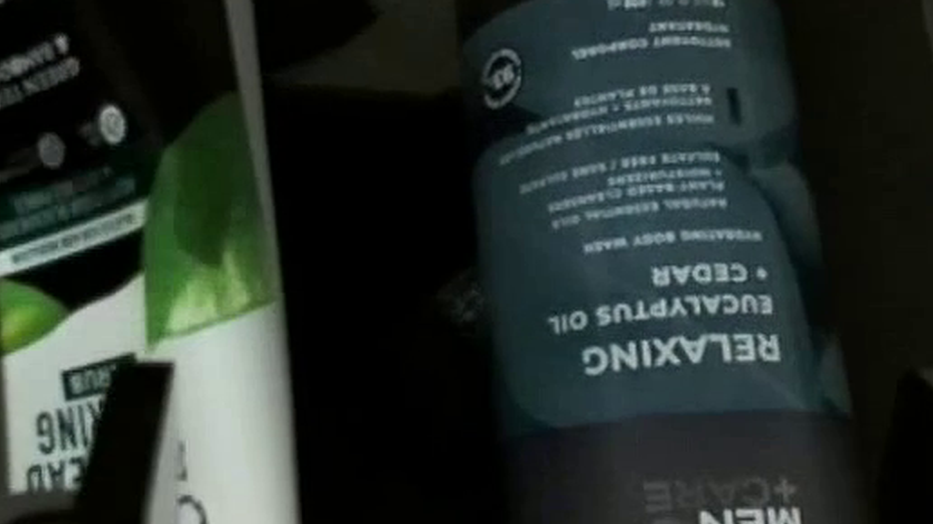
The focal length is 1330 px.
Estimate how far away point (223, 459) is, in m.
0.183
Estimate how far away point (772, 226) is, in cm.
23.3
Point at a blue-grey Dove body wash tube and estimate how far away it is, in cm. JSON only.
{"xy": [669, 333], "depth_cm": 22.5}
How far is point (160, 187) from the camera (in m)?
0.194
